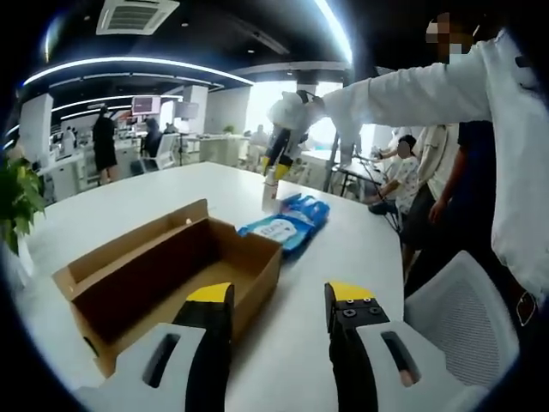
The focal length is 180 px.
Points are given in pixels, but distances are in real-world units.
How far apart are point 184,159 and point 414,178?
4497 mm

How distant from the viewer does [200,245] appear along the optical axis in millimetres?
304

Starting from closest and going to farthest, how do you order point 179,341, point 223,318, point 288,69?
1. point 179,341
2. point 223,318
3. point 288,69

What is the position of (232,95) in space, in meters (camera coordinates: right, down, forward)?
(-1.646, -3.726, 5.225)

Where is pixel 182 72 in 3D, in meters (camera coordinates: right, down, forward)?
(-2.799, -3.746, 3.522)

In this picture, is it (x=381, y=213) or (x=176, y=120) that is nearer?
(x=381, y=213)

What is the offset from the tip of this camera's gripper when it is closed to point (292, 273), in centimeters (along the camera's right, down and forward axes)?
(2.4, 8.3, 21.0)

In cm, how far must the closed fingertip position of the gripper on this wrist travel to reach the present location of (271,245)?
15.1

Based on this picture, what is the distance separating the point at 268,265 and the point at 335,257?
225mm

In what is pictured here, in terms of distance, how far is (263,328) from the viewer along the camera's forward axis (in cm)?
21.6

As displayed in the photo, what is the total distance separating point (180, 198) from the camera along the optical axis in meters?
0.57

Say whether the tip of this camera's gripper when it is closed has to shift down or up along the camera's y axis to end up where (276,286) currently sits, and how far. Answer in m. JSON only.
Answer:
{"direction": "down", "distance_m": 0.093}

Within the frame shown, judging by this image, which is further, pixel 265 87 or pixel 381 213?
pixel 265 87

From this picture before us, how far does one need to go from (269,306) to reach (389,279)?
0.27 metres

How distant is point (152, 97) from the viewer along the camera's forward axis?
2146 mm

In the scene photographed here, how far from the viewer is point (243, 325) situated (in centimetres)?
19.7

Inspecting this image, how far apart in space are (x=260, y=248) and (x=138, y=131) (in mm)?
3326

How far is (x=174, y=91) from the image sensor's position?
4.75 metres

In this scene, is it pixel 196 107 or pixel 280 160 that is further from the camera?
pixel 196 107

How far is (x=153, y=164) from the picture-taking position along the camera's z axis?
2159 mm

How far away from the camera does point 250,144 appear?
13.769 ft

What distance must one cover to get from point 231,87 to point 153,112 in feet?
12.45

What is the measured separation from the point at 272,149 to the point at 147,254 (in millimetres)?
341

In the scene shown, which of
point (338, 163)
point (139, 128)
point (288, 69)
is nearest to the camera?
point (338, 163)

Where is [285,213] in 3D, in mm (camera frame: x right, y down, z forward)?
(11, 23, 498)

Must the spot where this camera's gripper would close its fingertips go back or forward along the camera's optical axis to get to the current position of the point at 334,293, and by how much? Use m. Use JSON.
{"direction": "back", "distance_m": 0.033}

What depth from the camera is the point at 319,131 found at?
177.61 inches
